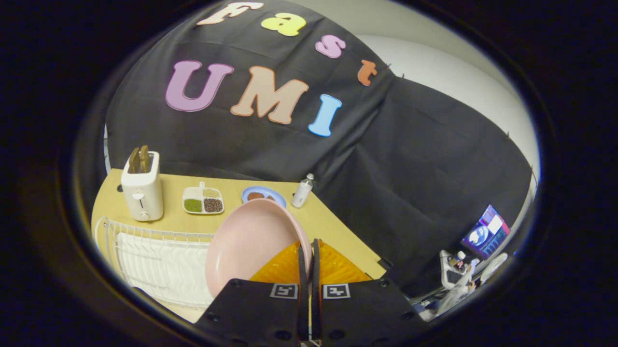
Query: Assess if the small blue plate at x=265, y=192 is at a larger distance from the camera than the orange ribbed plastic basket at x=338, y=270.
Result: Yes
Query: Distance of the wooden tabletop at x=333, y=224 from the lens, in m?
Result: About 0.795m
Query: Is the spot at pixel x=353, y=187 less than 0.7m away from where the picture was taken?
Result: No
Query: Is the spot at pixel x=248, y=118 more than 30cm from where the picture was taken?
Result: Yes
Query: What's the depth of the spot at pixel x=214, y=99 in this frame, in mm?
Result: About 598mm
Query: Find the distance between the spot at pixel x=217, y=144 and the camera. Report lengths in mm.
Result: About 767mm
